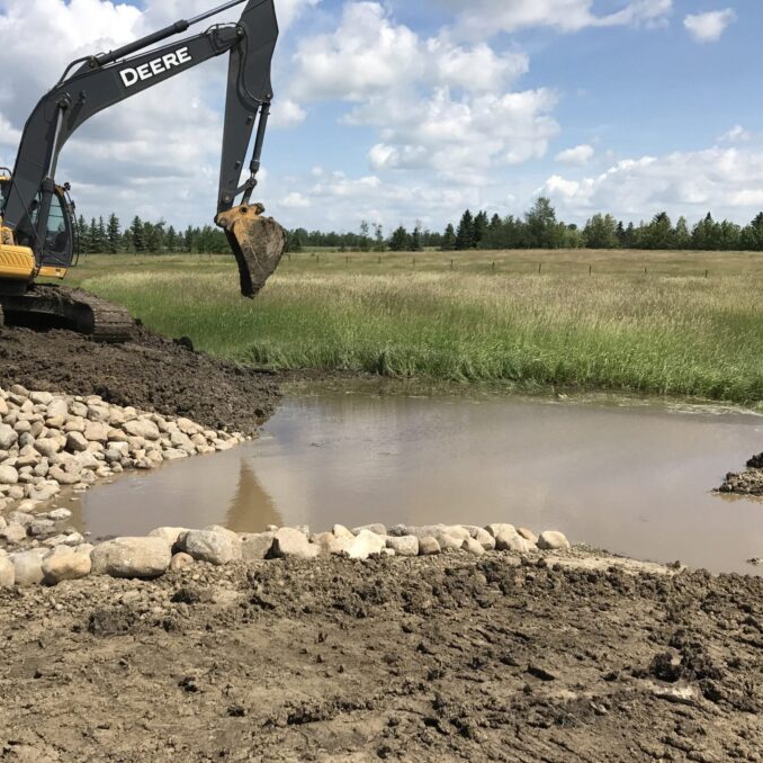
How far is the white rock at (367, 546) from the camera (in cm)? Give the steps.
Endpoints: (345, 545), (385, 545)
Physical size: about 26.5 cm
Size in pixels = 385 - 345 = 40 px
Focal length: about 800 px
Distance = focal length * physical size / size in pixels = 800 * 26.5 / 40 = 530.0 cm
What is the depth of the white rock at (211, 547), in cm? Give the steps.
Endpoints: (181, 547), (241, 547)
Physical size: about 37.0 cm
Size in pixels = 241 - 181 = 60 px
Distance = focal length * physical size / size in pixels = 800 * 37.0 / 60 = 493.3 cm
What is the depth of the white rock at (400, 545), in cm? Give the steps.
Endpoints: (386, 545), (419, 545)
Physical size: about 21.5 cm
Size in pixels = 419 - 386 = 33 px
Distance = focal length * physical size / size in pixels = 800 * 21.5 / 33 = 521.2 cm
